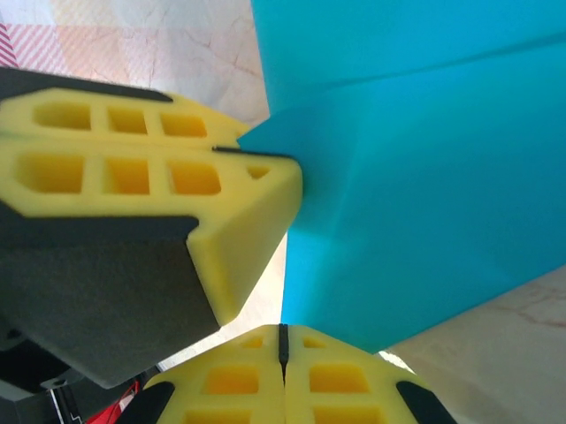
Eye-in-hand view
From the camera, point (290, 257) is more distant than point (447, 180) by 0.042 m.
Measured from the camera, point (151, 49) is 0.141 m away.
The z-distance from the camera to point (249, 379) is 0.068 m.
